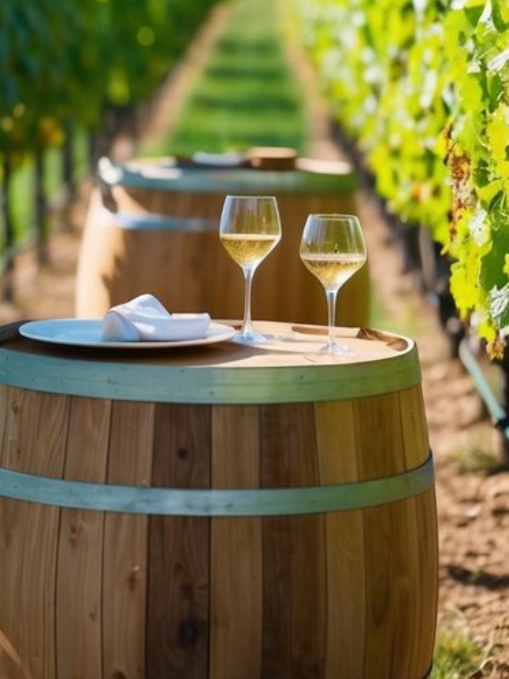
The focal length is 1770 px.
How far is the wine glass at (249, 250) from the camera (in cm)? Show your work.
Endpoints: (251, 196), (251, 343)
Actual size ≈ 31.0 cm
Apparent size = 343 - 196 = 147 px
Distance from the camera = focal length · actual size / apparent size = 1770 · 31.0 / 147 = 373.3 cm
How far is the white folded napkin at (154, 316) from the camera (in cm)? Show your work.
Endpoints: (102, 319), (211, 319)
Actual size ≈ 22.0 cm
Apparent size = 211 - 102 = 109 px
Distance from the camera = focal length · actual size / apparent size = 1770 · 22.0 / 109 = 357.2 cm
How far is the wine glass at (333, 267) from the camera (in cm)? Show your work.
Endpoints: (333, 214), (333, 353)
Actual size ≈ 28.7 cm
Apparent size = 353 - 214 = 139 px
Distance from the camera = focal length · actual size / apparent size = 1770 · 28.7 / 139 = 365.5 cm
